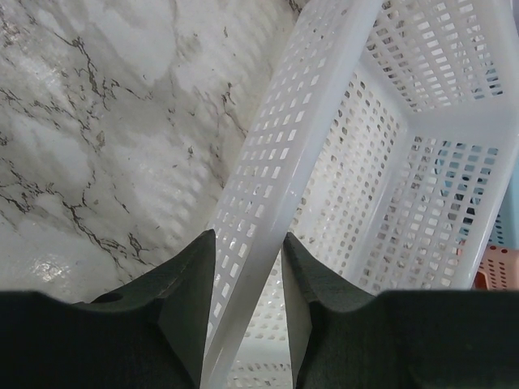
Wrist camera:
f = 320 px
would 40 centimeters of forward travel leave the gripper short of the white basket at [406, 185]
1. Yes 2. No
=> 2
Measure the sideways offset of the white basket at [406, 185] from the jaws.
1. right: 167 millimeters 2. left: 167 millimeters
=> 1
